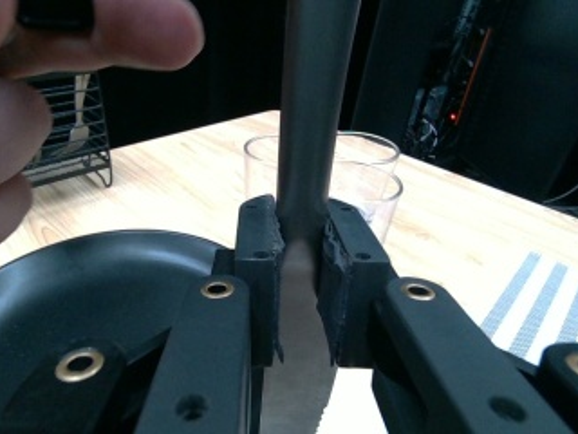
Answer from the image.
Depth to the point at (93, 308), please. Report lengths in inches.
10.0 in
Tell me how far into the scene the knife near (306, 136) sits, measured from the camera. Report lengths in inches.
3.1 in
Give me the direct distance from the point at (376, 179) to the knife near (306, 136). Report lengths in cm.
27.1 cm
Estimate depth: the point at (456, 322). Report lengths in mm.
65 mm
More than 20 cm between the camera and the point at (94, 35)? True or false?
False
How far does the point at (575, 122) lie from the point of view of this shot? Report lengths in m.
1.372 m
